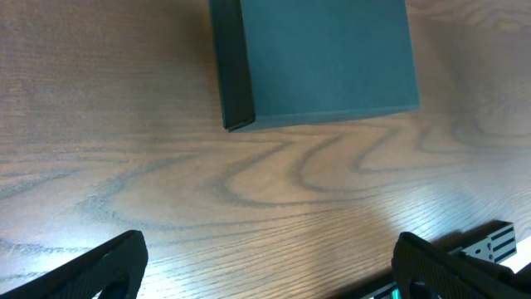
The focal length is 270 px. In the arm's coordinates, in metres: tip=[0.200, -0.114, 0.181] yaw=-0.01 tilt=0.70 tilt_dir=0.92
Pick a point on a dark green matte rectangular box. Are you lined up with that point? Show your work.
Dark green matte rectangular box: at (316, 65)
Going straight down, the gripper lands at: (178, 197)
Offset right in the picture ≈ 0.100 m
Offset up in the picture ≈ 0.122 m
Picture right, in the arm's axes = (cos(yaw), sin(yaw)) = (cos(-0.01), sin(-0.01)) = (1.000, -0.010)
Picture up, in the arm's axes = (-sin(yaw), cos(yaw)) = (0.010, 1.000)
Move = offset right × picture right + offset up × picture up = 0.100 × (1.000, -0.010) + 0.122 × (0.010, 1.000) = (0.101, 0.121) m
Goal = tip + move = (0.200, -0.114) + (0.101, 0.121) = (0.301, 0.007) m
Distance to move = √(0.101² + 0.121²) = 0.158 m
Lined up (within 0.02 m)? 0.158 ≥ 0.02, so no
